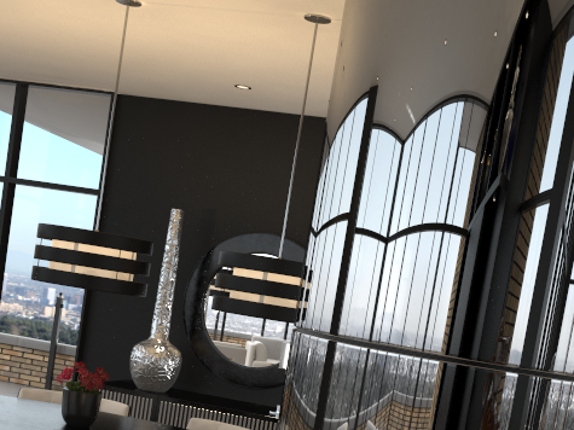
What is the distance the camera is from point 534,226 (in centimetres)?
122

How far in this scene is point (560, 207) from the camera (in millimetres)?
1231

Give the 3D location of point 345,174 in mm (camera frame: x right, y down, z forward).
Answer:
(73, -49, 1368)

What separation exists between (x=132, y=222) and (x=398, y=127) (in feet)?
21.1

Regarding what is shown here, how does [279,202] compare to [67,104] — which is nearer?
[279,202]

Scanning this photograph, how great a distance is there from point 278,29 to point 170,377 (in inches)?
106

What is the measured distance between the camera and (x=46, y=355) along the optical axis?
7670mm

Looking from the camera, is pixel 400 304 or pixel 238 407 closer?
pixel 400 304

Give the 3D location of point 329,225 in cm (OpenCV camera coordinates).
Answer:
(5, 1, 139)

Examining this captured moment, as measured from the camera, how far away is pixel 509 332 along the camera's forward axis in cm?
121

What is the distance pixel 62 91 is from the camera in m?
7.85

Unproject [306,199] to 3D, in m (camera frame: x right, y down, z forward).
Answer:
(0.13, -0.09, 7.30)

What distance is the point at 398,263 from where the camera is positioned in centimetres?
126

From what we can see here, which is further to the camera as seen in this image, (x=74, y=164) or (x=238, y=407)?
(x=74, y=164)

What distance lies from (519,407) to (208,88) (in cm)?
592

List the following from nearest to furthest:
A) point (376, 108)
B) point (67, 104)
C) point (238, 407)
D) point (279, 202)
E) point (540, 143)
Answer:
point (540, 143) < point (376, 108) < point (238, 407) < point (279, 202) < point (67, 104)

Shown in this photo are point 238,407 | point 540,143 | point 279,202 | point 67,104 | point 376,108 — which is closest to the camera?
point 540,143

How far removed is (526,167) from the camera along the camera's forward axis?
1.23m

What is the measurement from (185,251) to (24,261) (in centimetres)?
124

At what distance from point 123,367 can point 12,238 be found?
1269 millimetres

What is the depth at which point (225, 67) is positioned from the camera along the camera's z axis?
6243 millimetres

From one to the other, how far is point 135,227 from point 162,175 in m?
0.41

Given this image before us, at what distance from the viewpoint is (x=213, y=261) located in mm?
7398
